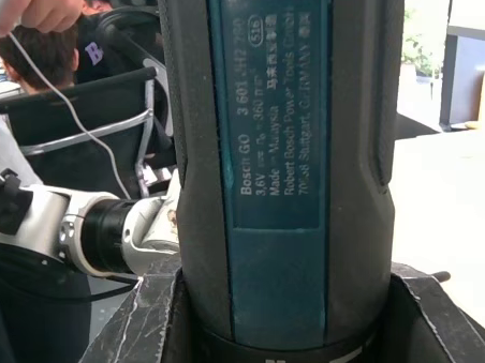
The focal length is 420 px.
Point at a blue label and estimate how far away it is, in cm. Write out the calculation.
Pixel: (267, 8)
Endpoints: (222, 156), (326, 156)
Apparent size = 326 − 222 = 104 px
Actual size ≈ 1.5 cm
Depth = focal length × actual size ÷ apparent size = 420 × 1.5 ÷ 104 = 6.1 cm
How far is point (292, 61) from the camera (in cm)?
5.7
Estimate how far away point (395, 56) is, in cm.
6.1
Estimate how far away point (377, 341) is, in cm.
7.9
